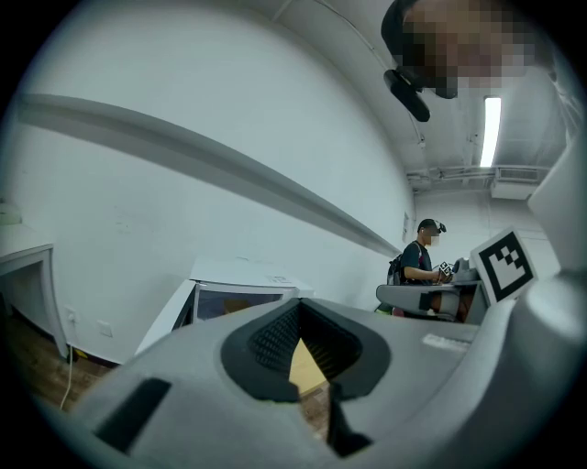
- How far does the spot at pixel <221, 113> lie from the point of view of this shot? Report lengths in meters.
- 0.475 meters, roughly.
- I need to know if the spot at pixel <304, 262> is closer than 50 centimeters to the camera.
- No
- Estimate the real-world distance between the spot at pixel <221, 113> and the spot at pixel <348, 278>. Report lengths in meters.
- Roughly 1.653 meters.
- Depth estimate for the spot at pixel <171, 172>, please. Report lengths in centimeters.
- Estimated at 50.9 centimeters.
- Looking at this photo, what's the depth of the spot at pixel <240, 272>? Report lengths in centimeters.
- 48.9 centimeters.
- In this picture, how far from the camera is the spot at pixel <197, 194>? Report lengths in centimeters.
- Roughly 59.5 centimeters from the viewpoint.
